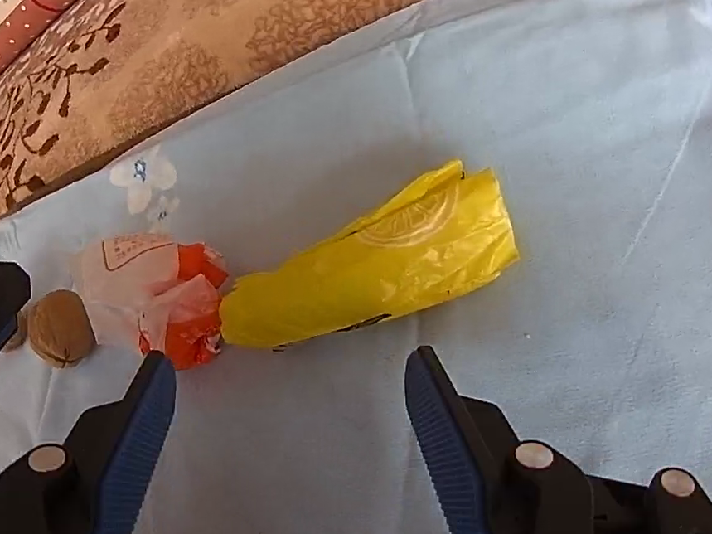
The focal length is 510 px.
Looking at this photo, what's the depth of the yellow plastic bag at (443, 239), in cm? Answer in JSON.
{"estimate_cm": 13.7}

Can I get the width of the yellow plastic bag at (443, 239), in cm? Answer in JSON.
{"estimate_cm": 3.0}

